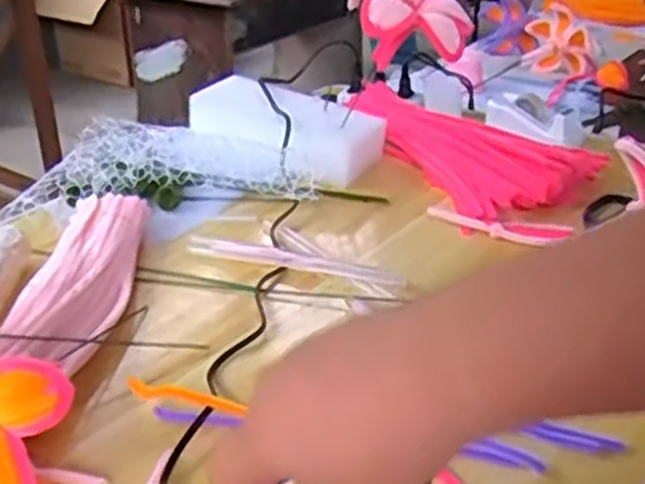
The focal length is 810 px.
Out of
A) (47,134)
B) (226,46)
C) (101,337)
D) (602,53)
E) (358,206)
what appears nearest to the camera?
(101,337)

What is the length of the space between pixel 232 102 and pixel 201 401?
409mm

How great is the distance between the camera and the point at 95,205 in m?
0.702

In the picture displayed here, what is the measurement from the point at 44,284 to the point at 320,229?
0.292 m

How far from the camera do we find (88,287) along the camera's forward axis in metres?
0.578

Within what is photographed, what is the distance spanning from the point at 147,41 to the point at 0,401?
2.240 m

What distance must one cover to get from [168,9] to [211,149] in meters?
1.793

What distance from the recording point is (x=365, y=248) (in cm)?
75.9

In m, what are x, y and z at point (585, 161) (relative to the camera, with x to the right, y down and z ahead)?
(0.231, -0.070, 0.708)

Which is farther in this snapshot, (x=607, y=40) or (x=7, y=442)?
(x=607, y=40)

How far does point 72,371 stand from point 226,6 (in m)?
1.843

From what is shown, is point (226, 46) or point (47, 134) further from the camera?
point (226, 46)

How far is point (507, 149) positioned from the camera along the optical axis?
736 millimetres

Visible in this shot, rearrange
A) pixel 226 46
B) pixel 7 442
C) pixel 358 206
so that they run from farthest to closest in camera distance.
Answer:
pixel 226 46, pixel 358 206, pixel 7 442

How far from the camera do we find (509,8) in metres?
1.277

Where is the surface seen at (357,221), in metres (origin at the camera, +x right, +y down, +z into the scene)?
(0.033, -0.019, 0.770)

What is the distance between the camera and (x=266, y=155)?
0.755 meters

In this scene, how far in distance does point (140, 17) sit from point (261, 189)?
190.3 cm

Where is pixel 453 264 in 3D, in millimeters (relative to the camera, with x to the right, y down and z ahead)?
(117, 20, 719)

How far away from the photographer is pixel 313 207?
30.55 inches

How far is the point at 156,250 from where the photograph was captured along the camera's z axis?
67.8 centimetres

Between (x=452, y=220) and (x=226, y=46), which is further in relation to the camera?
(x=226, y=46)

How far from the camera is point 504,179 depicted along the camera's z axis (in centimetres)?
71.8
